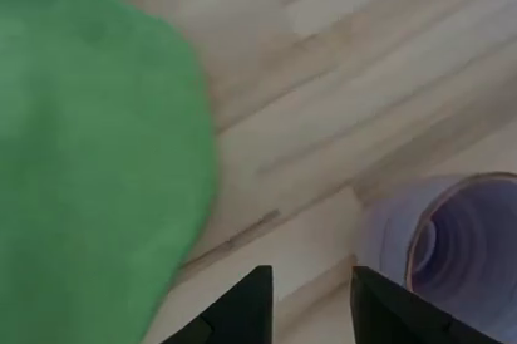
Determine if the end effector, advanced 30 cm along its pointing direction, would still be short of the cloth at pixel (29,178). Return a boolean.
False
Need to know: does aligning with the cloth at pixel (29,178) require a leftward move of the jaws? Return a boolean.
True
